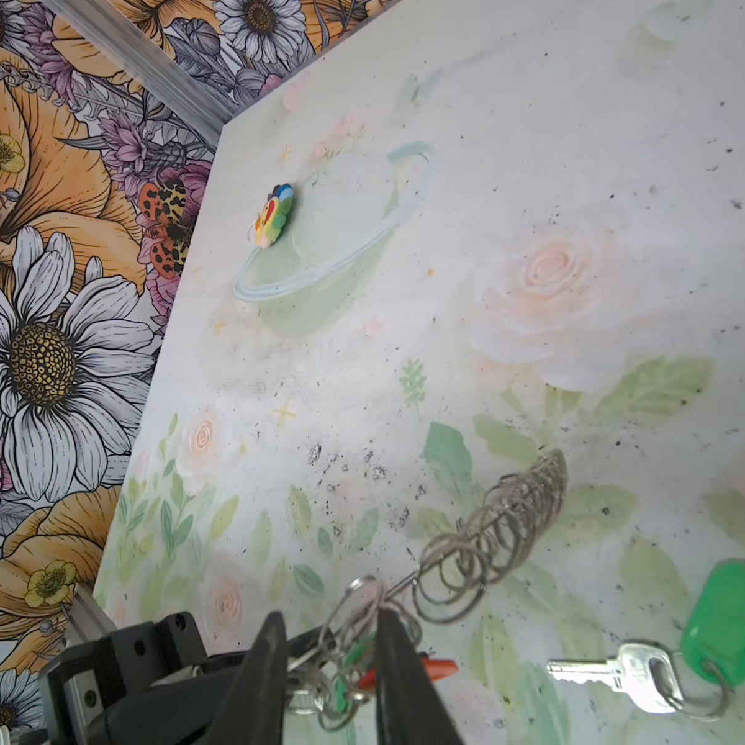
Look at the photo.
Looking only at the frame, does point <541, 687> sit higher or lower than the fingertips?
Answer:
Lower
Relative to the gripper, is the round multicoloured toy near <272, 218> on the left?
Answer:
Yes
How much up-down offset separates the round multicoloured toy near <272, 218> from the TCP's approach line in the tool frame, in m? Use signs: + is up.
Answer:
+0.042
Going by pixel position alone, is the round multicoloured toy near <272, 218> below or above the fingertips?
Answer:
Above
